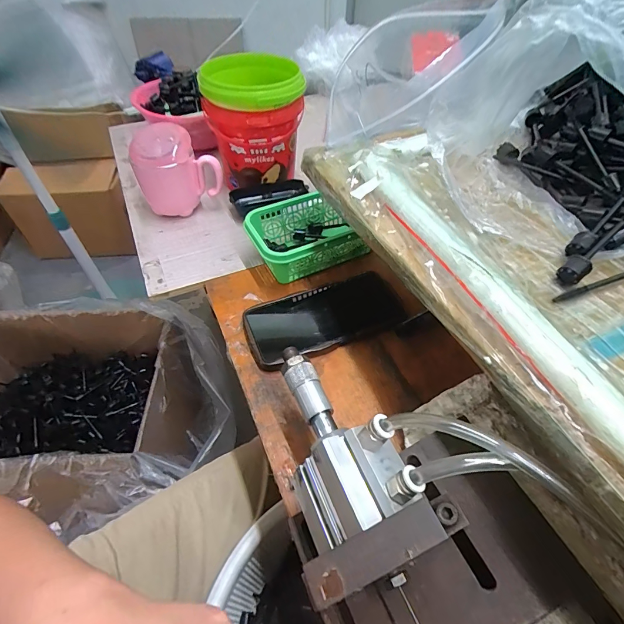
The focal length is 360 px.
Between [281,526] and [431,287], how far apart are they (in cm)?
34.9

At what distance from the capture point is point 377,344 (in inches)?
14.36

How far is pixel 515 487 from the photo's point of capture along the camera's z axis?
0.766 feet

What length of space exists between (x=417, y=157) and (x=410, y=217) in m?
0.097

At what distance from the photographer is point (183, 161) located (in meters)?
0.449

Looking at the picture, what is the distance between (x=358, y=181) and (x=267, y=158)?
9.22 inches

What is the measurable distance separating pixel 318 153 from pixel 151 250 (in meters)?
0.260

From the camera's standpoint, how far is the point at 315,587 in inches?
6.73

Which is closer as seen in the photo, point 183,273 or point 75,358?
point 183,273

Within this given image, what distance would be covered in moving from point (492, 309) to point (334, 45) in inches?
31.66

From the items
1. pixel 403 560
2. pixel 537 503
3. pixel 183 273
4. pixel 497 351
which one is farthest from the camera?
pixel 183 273

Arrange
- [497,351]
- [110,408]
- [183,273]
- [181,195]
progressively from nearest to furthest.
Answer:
[497,351] < [183,273] < [181,195] < [110,408]

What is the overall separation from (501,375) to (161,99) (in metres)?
0.679

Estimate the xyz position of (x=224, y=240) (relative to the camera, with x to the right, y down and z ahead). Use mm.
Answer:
(-117, -95, 479)

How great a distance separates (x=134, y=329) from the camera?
0.781 m

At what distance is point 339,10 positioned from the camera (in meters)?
1.411

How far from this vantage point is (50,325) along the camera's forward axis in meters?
0.750

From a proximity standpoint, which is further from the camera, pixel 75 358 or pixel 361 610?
pixel 75 358

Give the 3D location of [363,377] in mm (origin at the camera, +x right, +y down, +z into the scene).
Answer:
(50, 63, 346)

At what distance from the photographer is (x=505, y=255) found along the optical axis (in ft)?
0.830

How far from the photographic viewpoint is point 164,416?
0.654 meters

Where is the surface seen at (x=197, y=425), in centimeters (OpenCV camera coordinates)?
(-22.5, 22.4, 70.7)

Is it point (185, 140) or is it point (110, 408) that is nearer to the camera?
point (185, 140)
